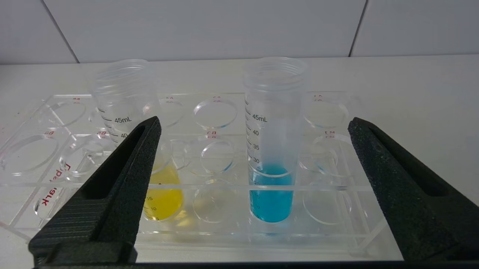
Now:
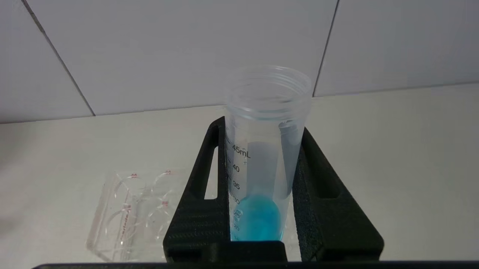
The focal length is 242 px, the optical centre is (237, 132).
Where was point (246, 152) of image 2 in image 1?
moved
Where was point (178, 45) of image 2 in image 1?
out of view
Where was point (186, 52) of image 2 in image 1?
out of view
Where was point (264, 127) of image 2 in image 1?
moved
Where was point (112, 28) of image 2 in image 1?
out of view
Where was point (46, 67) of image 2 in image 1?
out of view
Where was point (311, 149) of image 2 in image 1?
on the gripper
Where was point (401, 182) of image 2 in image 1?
out of view
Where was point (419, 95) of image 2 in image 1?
out of view
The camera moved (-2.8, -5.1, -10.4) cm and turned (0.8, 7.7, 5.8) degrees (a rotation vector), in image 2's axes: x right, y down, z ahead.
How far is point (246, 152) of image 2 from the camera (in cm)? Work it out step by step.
Same point in image 1: it moved, so can't triangulate
Estimated depth ≈ 9.4 cm
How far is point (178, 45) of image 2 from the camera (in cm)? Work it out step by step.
Same point in image 1: out of view, so can't triangulate
Estimated depth ≈ 35.4 cm
